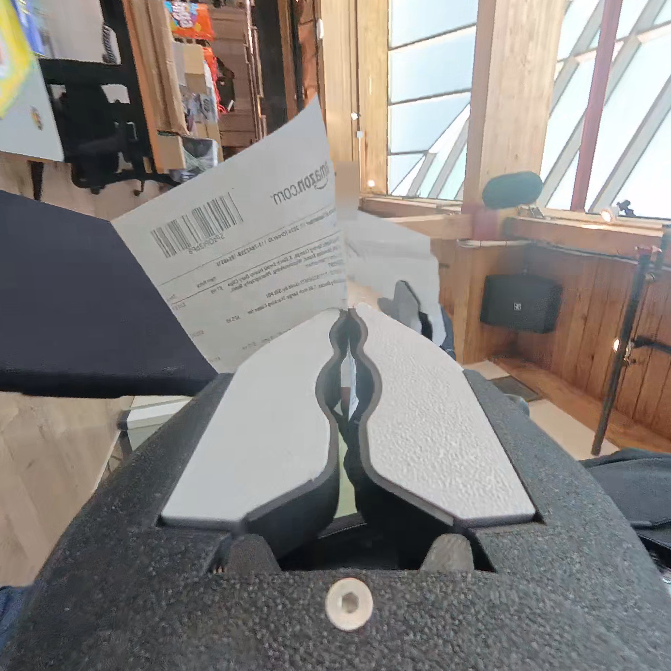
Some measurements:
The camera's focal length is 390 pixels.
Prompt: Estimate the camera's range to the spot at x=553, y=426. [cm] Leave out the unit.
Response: 264.1

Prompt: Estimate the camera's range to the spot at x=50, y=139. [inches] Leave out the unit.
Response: 28.4

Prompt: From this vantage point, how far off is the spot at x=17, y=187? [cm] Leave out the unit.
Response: 207.6

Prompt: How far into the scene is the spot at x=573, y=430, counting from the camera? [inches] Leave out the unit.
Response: 102.0

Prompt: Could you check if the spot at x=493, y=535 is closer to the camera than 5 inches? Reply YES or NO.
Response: YES

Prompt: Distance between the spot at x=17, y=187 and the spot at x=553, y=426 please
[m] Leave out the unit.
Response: 3.479

